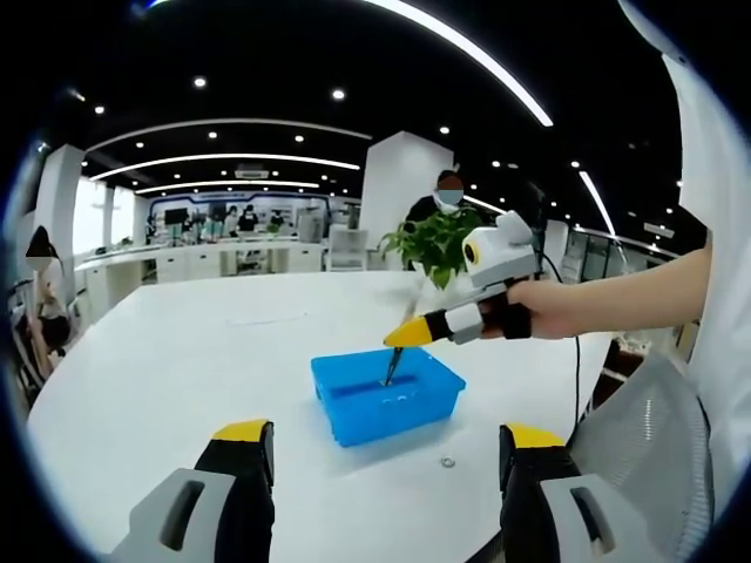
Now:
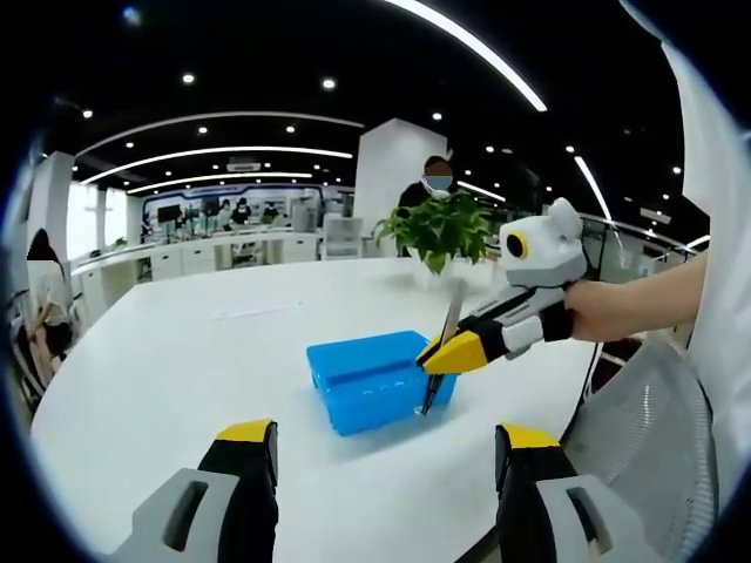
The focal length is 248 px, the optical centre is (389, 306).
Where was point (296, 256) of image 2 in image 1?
[301, 266]
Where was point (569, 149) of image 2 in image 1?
[574, 164]
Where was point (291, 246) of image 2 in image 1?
[296, 256]
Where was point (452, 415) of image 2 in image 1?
[454, 429]
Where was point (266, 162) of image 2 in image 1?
[274, 170]
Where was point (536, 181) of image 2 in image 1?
[541, 196]
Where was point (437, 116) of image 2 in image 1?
[444, 130]
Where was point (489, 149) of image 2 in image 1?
[495, 164]
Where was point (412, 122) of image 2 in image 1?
[419, 135]
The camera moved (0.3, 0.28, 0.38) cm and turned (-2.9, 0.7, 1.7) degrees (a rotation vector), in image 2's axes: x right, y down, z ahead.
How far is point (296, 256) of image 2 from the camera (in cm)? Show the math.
Match in image 1: (301, 266)
Lens distortion: small
Corrected for the turn = (301, 266) rotated by (2.9, -0.7, -1.7) degrees = (295, 256)
Disparity in x = 295 - 296 = -1 px, too small to triangulate
Depth by eye ≈ 258.4 cm
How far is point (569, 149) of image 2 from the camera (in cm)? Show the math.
Match in image 1: (574, 164)
Lens distortion: too large to triangulate
Depth by eye ≈ 227.4 cm
